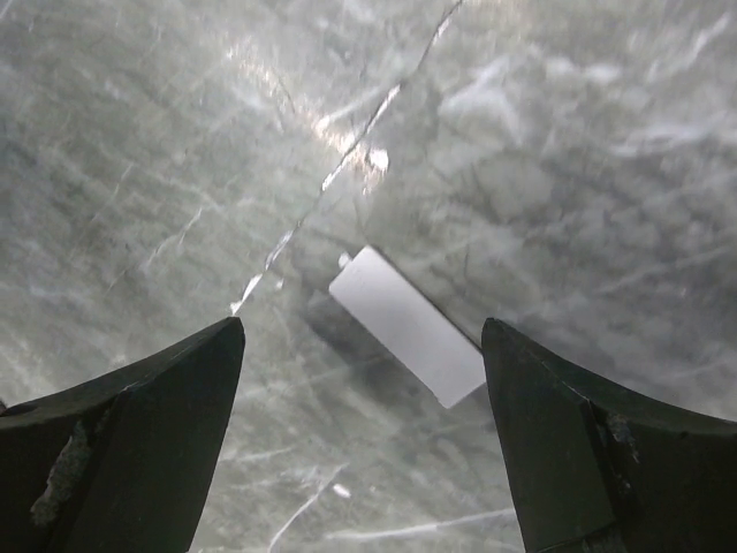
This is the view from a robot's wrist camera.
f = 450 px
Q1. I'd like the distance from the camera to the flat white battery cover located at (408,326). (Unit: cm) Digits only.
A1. 16.1

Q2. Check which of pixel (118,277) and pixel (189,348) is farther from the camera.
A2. pixel (118,277)

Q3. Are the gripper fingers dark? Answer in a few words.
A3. Yes, they're dark.

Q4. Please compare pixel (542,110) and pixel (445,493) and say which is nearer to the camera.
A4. pixel (542,110)

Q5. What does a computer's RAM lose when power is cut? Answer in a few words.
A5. The data stored in it.

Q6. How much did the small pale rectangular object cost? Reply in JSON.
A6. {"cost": null, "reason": "The photo can't show what it cost."}

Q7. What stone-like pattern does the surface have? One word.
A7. Marbled

